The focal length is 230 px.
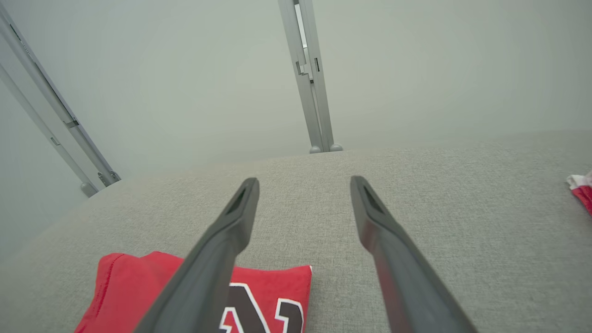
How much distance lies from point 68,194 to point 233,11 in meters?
1.064

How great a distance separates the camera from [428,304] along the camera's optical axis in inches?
2.17

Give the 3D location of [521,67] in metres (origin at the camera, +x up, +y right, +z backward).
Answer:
(0.230, 0.531, -0.513)

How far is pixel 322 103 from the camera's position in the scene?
0.671 meters

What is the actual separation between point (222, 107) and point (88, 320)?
649 millimetres

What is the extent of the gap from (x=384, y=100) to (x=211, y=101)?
53.5 cm

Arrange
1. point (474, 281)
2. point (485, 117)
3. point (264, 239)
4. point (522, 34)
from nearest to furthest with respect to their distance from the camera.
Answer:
point (474, 281)
point (264, 239)
point (522, 34)
point (485, 117)

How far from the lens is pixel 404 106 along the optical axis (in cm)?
61.9

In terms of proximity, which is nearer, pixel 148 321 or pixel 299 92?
pixel 148 321

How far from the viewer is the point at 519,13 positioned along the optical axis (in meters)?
0.466

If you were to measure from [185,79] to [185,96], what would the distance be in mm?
59

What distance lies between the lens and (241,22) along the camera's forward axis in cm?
60.3

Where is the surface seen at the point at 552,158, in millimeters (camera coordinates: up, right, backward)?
(8, 332, -279)

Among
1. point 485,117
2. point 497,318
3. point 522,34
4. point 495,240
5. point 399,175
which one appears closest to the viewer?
point 497,318

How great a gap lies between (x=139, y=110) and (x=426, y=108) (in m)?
0.960

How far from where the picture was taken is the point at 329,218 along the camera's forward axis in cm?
27.0

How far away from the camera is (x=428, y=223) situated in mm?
233

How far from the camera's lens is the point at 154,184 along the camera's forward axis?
48.3 cm

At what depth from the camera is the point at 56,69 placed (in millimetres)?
829

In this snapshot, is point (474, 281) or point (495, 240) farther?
point (495, 240)

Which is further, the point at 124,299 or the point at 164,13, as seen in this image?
the point at 164,13

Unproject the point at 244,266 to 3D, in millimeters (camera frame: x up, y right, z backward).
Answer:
(-107, -55, -240)

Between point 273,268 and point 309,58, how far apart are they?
553mm
